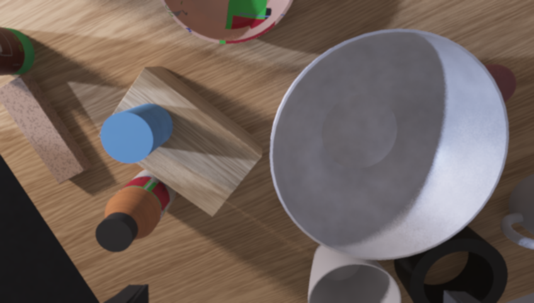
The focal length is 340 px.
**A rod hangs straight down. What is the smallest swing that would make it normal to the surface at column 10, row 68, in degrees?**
Around 90 deg

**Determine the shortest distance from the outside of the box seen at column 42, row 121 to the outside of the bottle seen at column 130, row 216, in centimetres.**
Around 5.3 cm

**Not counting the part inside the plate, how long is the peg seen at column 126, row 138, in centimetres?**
Around 5.8 cm

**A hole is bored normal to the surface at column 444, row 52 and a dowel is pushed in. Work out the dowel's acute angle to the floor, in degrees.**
Around 9 deg

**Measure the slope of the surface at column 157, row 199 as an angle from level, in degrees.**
Around 90 deg

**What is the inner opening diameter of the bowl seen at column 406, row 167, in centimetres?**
Around 19.4 cm

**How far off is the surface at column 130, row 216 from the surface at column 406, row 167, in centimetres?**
Around 28.1 cm

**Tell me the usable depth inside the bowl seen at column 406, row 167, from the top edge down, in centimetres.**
Around 9.2 cm

